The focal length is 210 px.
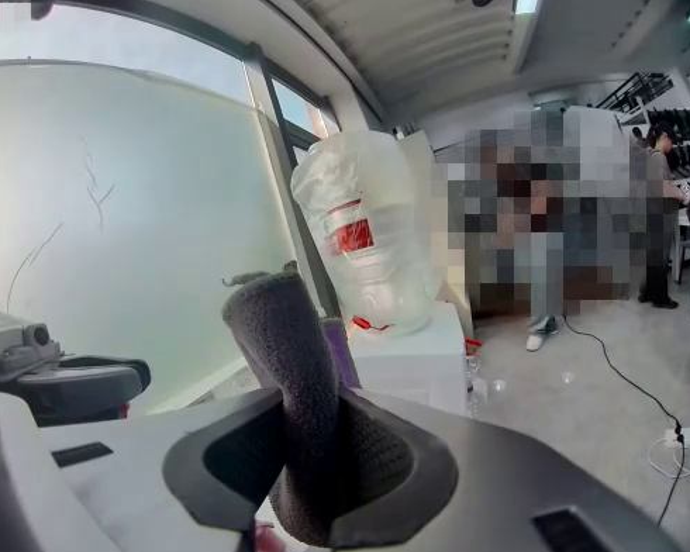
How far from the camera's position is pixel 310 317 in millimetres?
90

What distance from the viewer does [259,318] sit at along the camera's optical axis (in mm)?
82

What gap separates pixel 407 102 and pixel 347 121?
1.473 meters

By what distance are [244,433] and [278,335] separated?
0.127 ft

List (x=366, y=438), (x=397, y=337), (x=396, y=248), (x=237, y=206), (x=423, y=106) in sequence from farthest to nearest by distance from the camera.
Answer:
(x=423, y=106), (x=237, y=206), (x=397, y=337), (x=396, y=248), (x=366, y=438)

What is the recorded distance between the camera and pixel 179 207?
597 millimetres

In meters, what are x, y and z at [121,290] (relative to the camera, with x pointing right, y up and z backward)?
(-0.610, -0.033, -0.400)

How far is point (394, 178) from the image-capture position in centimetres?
42.1

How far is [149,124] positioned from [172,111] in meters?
0.138

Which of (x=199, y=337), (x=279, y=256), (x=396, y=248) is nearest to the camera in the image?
(x=396, y=248)

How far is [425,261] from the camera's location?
0.440m

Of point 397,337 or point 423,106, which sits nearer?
point 397,337

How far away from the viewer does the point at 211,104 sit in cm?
76.1

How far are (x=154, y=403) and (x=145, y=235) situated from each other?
0.511m

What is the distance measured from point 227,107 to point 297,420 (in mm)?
1350

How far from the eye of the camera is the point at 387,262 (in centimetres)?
44.4

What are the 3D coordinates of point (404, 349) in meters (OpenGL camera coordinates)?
(0.133, -0.159, -0.447)

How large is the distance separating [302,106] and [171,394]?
2.303 metres

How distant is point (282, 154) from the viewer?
40.12 inches

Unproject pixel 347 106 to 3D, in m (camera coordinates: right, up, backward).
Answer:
(0.064, 1.640, -1.780)

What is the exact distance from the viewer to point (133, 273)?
1.431ft

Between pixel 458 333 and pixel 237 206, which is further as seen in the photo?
pixel 237 206

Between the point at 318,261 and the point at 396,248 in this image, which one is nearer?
the point at 396,248
